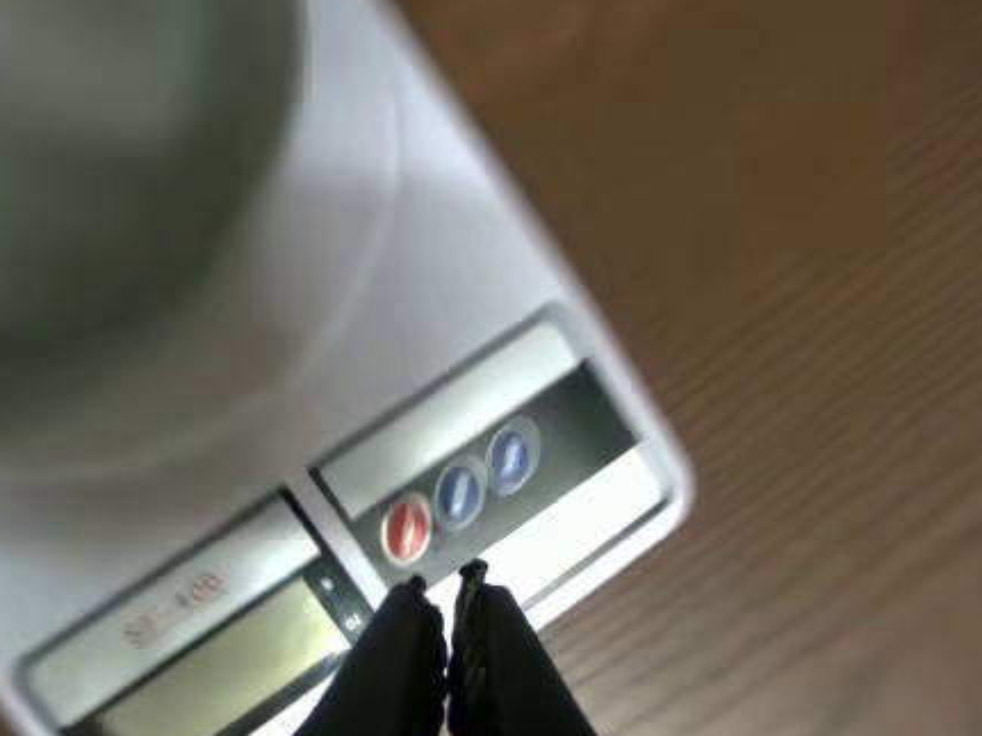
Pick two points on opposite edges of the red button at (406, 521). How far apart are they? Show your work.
Physical size: about 1.6 cm
Edge pixels: (406, 495), (406, 566)
Size in pixels = 566 - 495 = 71 px
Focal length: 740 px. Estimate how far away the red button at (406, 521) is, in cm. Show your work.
Depth = focal length * physical size / size in pixels = 740 * 1.6 / 71 = 16.7 cm
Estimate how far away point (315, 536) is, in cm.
16.4
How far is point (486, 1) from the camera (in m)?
0.199
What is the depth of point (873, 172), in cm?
20.8
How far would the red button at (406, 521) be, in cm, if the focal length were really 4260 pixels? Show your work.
Depth = focal length * physical size / size in pixels = 4260 * 1.6 / 71 = 96.0 cm
